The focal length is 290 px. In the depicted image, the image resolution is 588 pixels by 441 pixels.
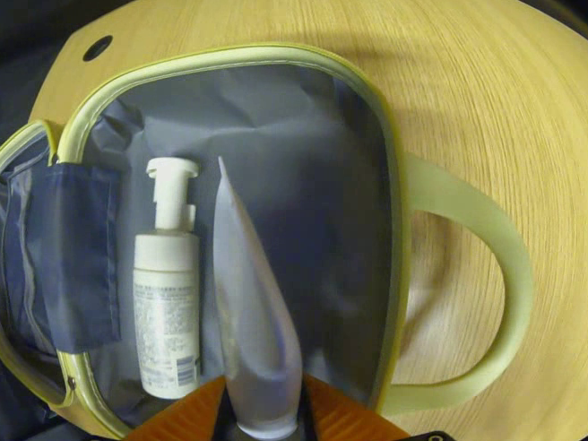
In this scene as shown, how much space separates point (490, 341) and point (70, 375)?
31.5 cm

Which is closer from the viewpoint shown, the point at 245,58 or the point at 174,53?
the point at 245,58

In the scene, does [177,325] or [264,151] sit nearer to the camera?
[177,325]

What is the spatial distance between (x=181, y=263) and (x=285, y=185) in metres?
0.081

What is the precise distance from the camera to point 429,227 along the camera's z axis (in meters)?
0.170

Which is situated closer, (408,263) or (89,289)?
(408,263)

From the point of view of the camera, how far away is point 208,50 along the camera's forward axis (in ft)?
0.433

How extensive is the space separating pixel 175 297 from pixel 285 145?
0.397ft

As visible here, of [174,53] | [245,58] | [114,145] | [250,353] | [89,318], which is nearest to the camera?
[250,353]

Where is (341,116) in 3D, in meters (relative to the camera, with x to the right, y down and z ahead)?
(0.027, -0.066, 0.149)

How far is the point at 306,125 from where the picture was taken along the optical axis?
16.0cm

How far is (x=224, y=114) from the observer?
6.67 inches

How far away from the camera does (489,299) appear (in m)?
0.157

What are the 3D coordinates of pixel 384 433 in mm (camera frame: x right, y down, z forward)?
(36, 81, 69)

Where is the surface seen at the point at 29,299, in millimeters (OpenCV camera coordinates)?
(-285, 88, 198)

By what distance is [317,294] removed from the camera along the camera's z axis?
0.163 meters

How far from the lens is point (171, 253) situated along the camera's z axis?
0.152 meters

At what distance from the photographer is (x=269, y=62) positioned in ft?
0.438

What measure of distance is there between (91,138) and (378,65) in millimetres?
219

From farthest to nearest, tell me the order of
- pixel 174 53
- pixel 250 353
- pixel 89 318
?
1. pixel 174 53
2. pixel 89 318
3. pixel 250 353

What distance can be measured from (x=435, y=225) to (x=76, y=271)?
0.243 metres

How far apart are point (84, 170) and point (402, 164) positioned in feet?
0.650

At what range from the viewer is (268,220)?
0.568ft
